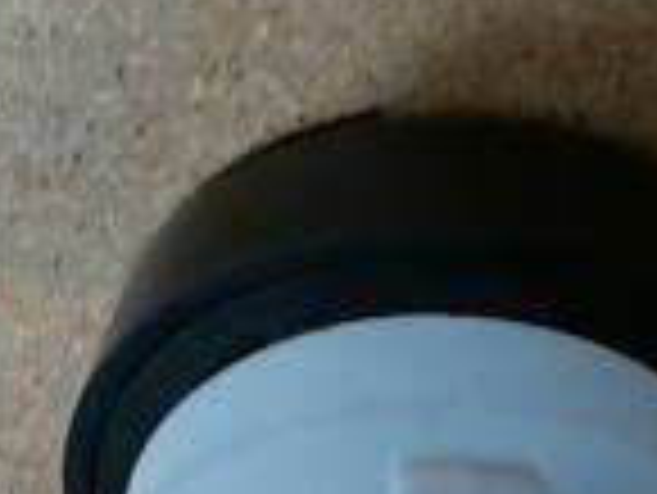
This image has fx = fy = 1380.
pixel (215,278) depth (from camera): 7.2 inches
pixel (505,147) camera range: 7.4 inches
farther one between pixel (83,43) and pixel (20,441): Pixel (20,441)
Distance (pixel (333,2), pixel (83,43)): 1.5 inches
